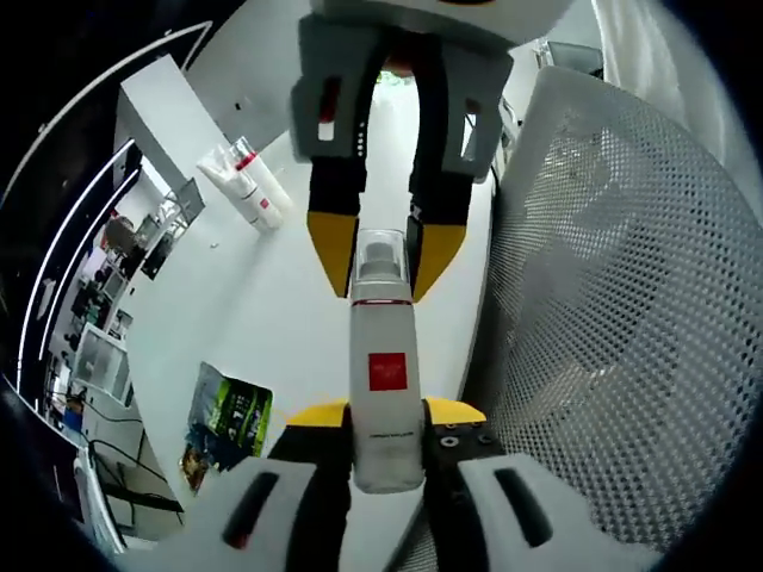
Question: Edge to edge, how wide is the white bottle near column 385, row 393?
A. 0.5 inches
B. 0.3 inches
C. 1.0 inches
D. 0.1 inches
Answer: C. 1.0 inches

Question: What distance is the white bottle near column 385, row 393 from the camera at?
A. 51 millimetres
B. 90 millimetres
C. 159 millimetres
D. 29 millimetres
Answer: B. 90 millimetres

